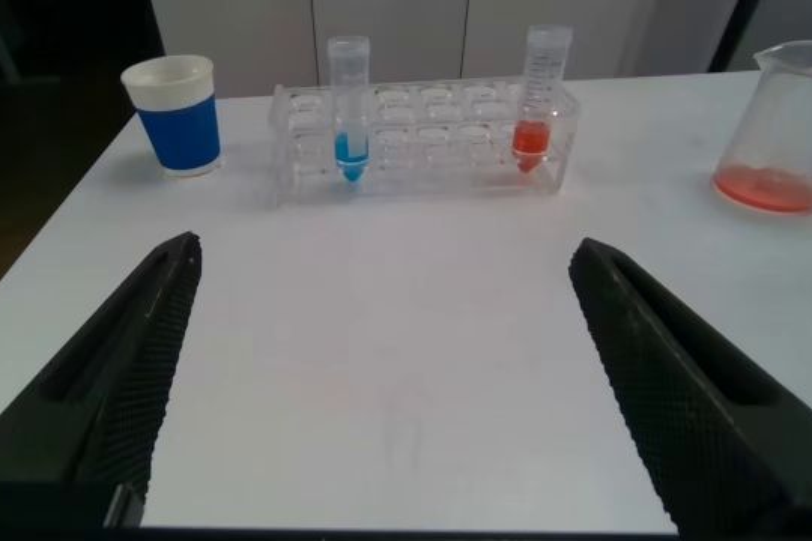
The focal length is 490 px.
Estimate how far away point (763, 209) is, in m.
0.373
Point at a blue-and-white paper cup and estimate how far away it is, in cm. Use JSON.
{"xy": [170, 84], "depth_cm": 39.5}
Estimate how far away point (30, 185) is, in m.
2.019
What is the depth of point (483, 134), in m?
0.389
